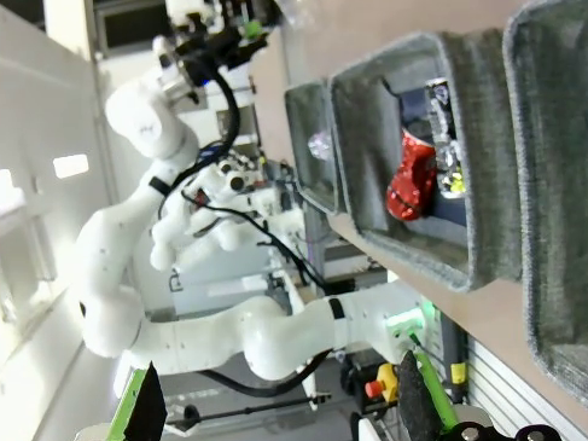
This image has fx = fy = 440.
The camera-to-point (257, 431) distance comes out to 12.1 feet.
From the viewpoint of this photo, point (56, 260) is 10.4 feet away.
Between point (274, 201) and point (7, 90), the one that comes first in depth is point (274, 201).
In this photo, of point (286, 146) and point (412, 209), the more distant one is point (286, 146).
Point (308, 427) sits 12.0 feet from the camera.
